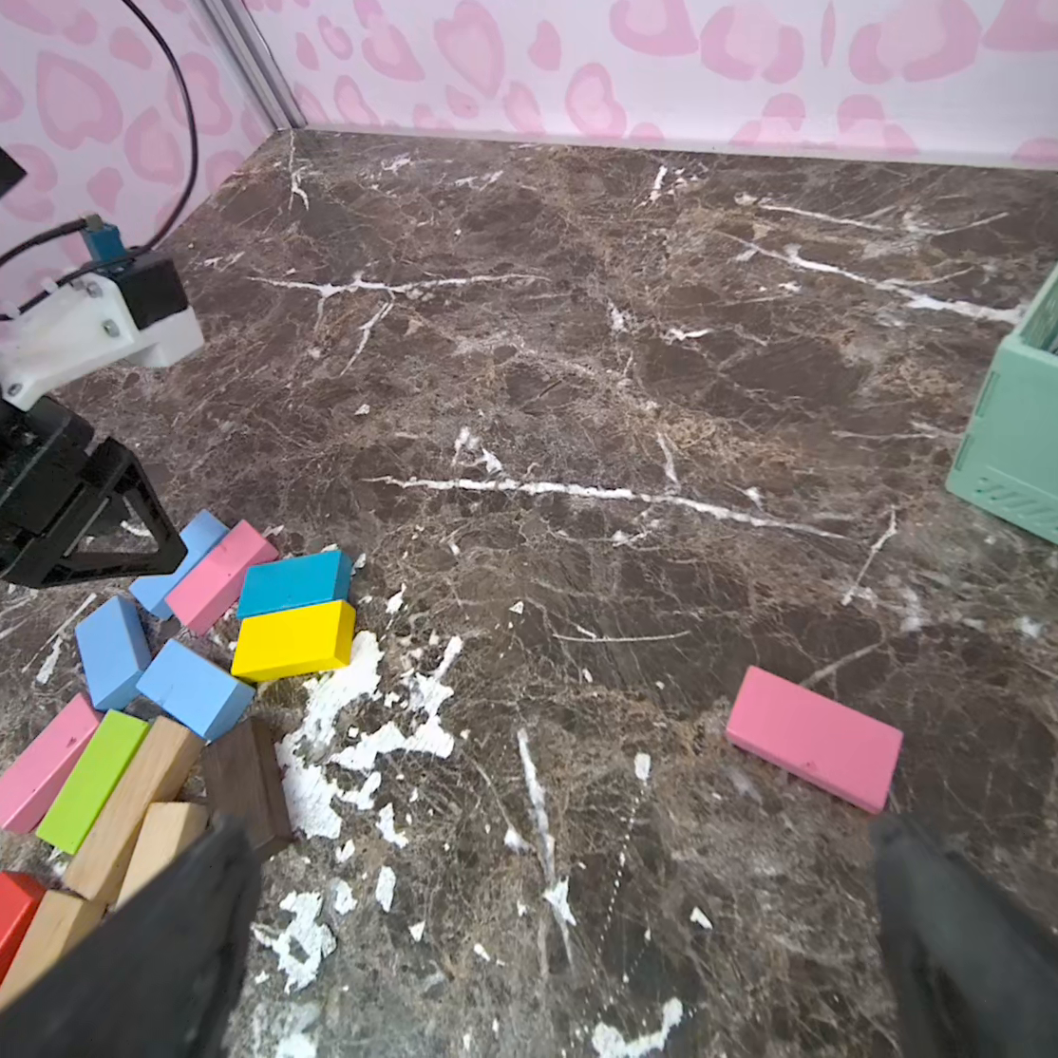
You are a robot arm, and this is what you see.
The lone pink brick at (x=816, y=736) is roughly 3 cm across.
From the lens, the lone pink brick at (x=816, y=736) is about 25 cm away.
